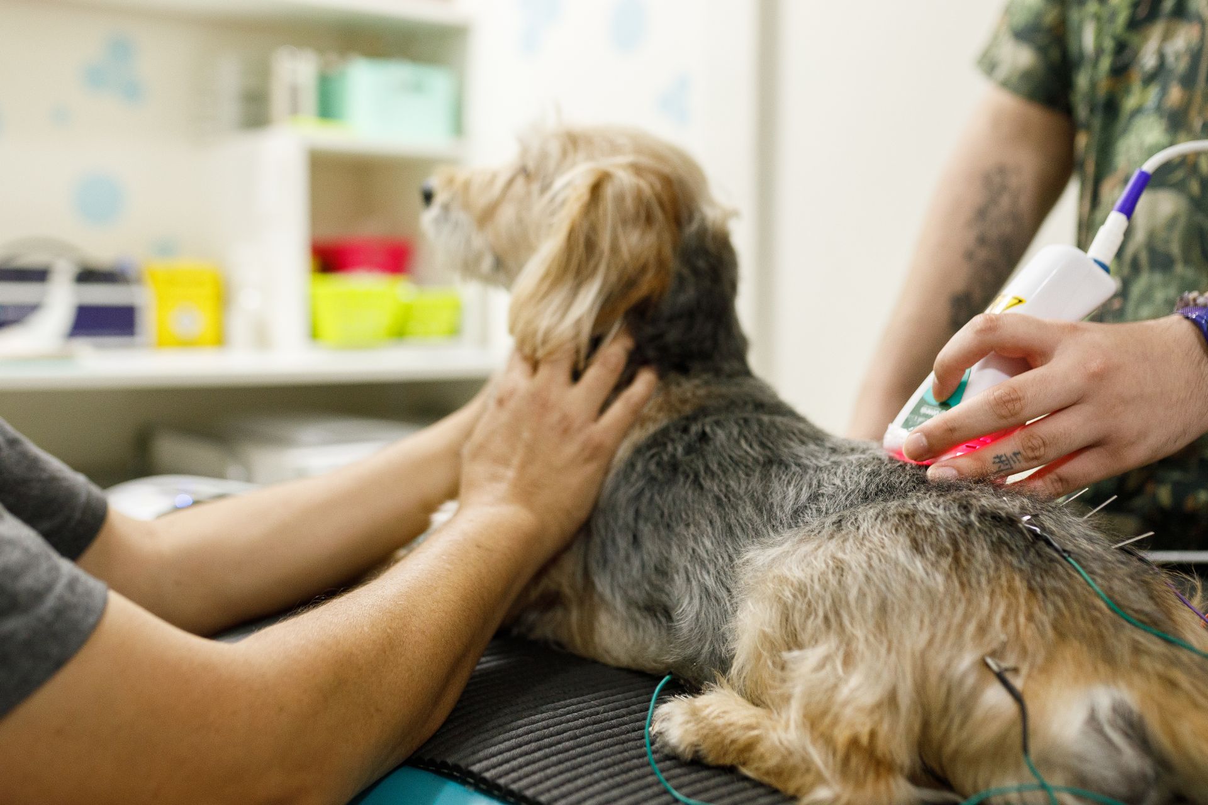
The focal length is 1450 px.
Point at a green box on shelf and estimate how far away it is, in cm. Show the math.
Location: (392, 99)
Opposite edges: (319, 88), (457, 109)
Apparent size = sqrt((457 - 319)**2 + (109 - 88)**2) = 140 px
True size ~ 23.6 cm
Depth = focal length * true size / apparent size = 1450 * 23.6 / 140 = 244.4 cm
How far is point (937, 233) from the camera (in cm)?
163.6
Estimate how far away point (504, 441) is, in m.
1.444
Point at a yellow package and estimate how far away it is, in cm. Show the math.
Location: (186, 302)
Opposite edges: (174, 260), (197, 345)
Apparent size = sqrt((197 - 174)**2 + (345 - 260)**2) = 88 px
True size ~ 14.6 cm
Depth = focal length * true size / apparent size = 1450 * 14.6 / 88 = 240.6 cm
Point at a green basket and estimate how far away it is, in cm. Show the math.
Location: (354, 309)
Opposite edges: (311, 307), (401, 310)
Apparent size = sqrt((401 - 311)**2 + (310 - 307)**2) = 90 px
True size ~ 15.0 cm
Depth = focal length * true size / apparent size = 1450 * 15.0 / 90 = 241.7 cm
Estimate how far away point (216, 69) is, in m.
2.474
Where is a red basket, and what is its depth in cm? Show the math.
Location: (363, 255)
Opposite edges: (311, 250), (411, 256)
Apparent size = sqrt((411 - 311)**2 + (256 - 250)**2) = 100 px
True size ~ 17.7 cm
Depth = focal length * true size / apparent size = 1450 * 17.7 / 100 = 256.6 cm
